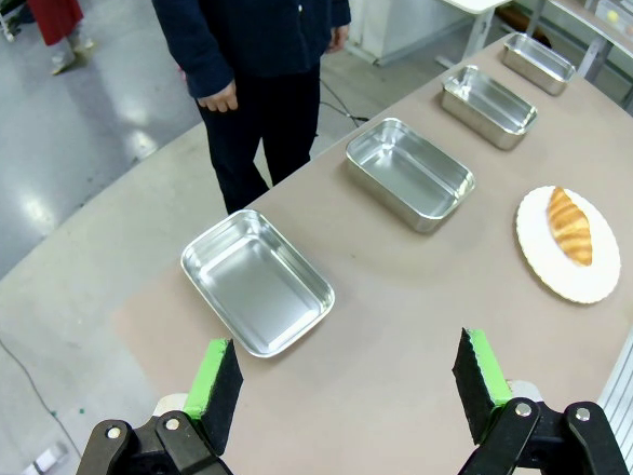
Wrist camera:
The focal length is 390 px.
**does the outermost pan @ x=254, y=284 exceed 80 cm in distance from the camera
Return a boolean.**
False

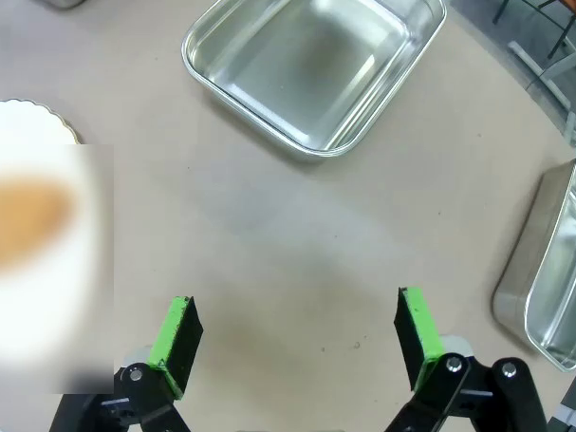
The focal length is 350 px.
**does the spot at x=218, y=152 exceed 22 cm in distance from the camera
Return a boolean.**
True

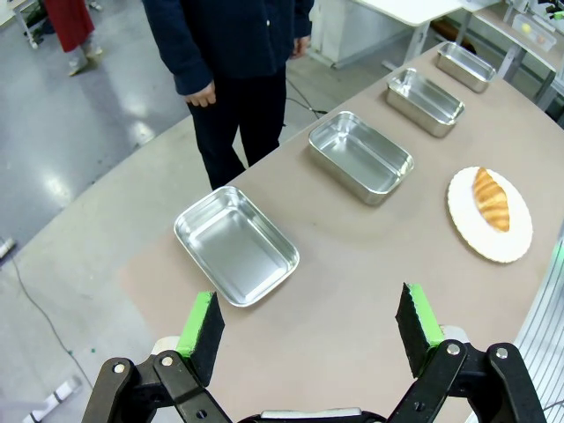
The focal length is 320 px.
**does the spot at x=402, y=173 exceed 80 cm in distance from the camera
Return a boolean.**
False

